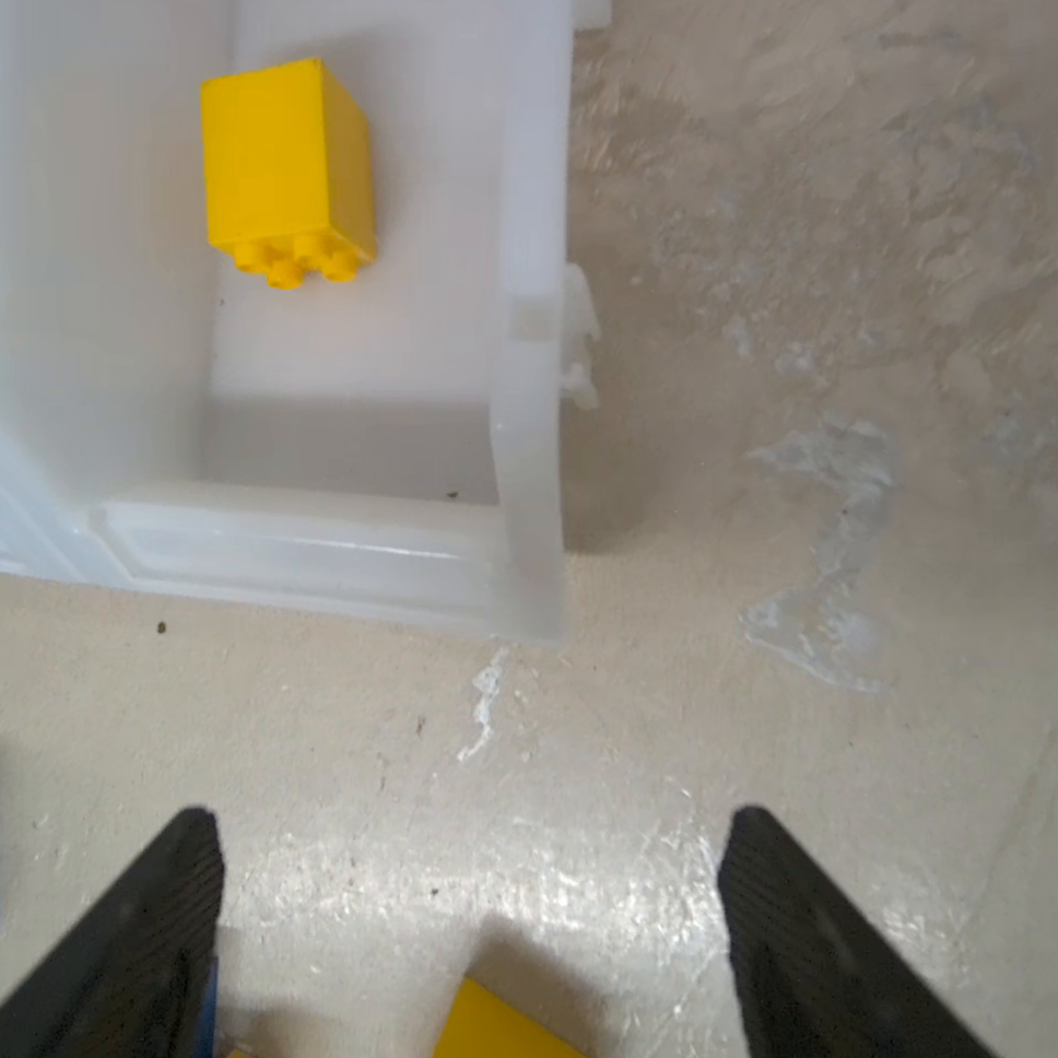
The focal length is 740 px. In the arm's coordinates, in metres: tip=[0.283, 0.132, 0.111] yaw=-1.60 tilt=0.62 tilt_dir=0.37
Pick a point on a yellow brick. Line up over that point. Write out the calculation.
Yellow brick: pixel (285, 162)
Where the gripper would land: (565, 688)
Offset right in the picture: about -0.059 m
Offset up in the picture: about 0.119 m
Picture right, in the arm's axes = (cos(yaw), sin(yaw)) = (cos(-1.60), sin(-1.60)) = (-0.029, -1.000)
Picture up, in the arm's axes = (-sin(yaw), cos(yaw)) = (1.000, -0.029)
Move = offset right * picture right + offset up * picture up = -0.059 * (-0.029, -1.000) + 0.119 * (1.000, -0.029) = (0.121, 0.056) m
Goal = tip + move = (0.283, 0.132) + (0.121, 0.056) = (0.404, 0.188) m
Length of the move = sqrt(0.121^2 + 0.056^2) = 0.133 m
Lined up to begin with (within 0.02 m)? 0.133 >= 0.02, so no
